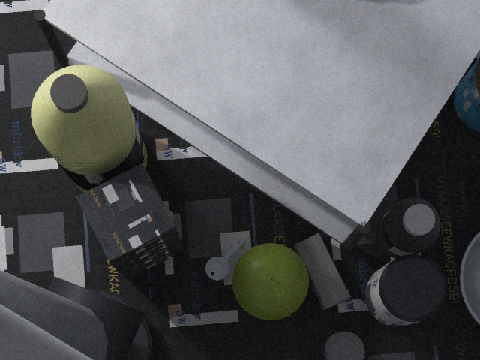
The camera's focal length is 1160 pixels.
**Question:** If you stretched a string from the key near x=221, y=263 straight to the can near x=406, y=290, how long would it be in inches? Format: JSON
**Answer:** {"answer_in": 8.6}

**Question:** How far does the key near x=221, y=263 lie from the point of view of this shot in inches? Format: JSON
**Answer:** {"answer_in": 48.9}

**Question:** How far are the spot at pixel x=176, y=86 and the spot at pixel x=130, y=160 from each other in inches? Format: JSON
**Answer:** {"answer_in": 3.6}

